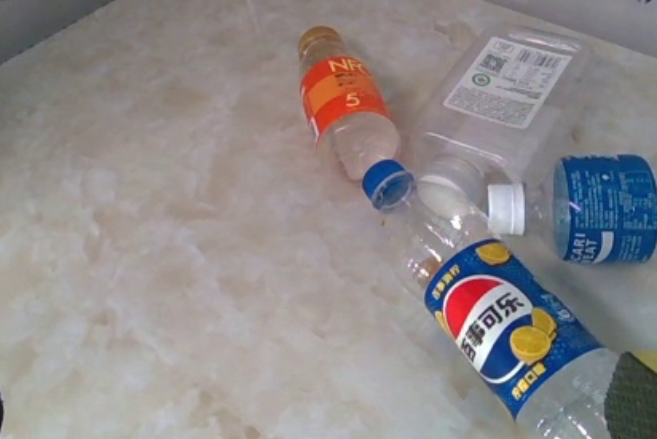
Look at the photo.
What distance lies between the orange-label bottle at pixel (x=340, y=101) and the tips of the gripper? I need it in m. 0.347
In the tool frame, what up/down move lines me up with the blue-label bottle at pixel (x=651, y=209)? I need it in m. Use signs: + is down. 0.104
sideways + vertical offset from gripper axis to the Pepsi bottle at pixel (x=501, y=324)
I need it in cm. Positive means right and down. 9.7, 13.7
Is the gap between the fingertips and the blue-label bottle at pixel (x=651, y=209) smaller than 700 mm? Yes
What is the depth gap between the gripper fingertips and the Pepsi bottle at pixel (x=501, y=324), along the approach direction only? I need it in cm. 16.6
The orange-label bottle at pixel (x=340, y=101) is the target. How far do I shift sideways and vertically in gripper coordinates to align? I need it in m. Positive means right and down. 0.027, 0.088
